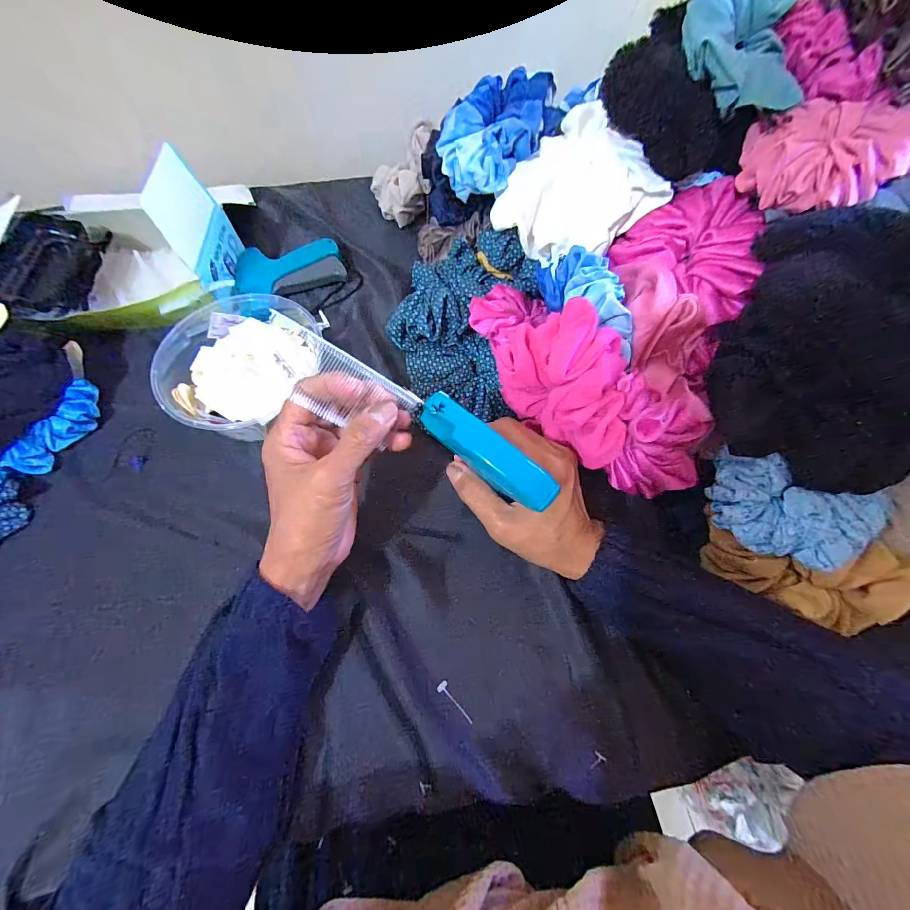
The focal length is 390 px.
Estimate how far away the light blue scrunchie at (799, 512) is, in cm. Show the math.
Opposite edges: (713, 463), (888, 525)
Physical span ≈ 12.4 cm
Span in the image = √((888 - 713)² + (525 - 463)²) = 186 px
Depth = focal length · physical span / span in the image = 390 · 12.4 / 186 = 26.0 cm
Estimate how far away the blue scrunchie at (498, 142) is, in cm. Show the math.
Opposite edges: (549, 72), (450, 187)
Physical span ≈ 14.3 cm
Span in the image = √((549 - 450)² + (187 - 72)²) = 152 px
Depth = focal length · physical span / span in the image = 390 · 14.3 / 152 = 36.7 cm
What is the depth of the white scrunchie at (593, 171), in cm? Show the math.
Opposite edges: (524, 252), (640, 144)
Physical span ≈ 13.9 cm
Span in the image = √((640 - 524)² + (252 - 144)²) = 158 px
Depth = focal length · physical span / span in the image = 390 · 13.9 / 158 = 34.3 cm
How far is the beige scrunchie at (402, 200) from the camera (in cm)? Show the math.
Opposite edges: (399, 165), (399, 228)
Physical span ≈ 7.9 cm
Span in the image = 228 - 165 = 63 px
Depth = focal length · physical span / span in the image = 390 · 7.9 / 63 = 48.9 cm
